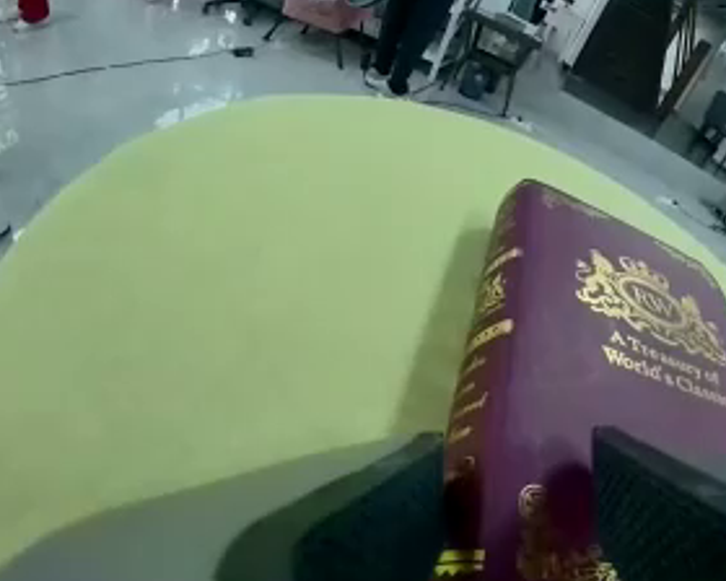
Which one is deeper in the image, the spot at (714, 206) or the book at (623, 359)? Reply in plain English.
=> Between the spot at (714, 206) and the book at (623, 359), the one that lies farther from the camera is the spot at (714, 206).
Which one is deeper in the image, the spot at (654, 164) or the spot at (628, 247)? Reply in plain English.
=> Between the spot at (654, 164) and the spot at (628, 247), the one that lies farther from the camera is the spot at (654, 164).
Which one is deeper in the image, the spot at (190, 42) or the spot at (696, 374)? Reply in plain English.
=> Between the spot at (190, 42) and the spot at (696, 374), the one that lies farther from the camera is the spot at (190, 42).
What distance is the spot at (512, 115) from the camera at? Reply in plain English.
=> From the lens, the spot at (512, 115) is about 2.69 m away.
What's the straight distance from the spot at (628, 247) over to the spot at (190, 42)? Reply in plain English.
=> The actual distance between the spot at (628, 247) and the spot at (190, 42) is close to 2.76 m.
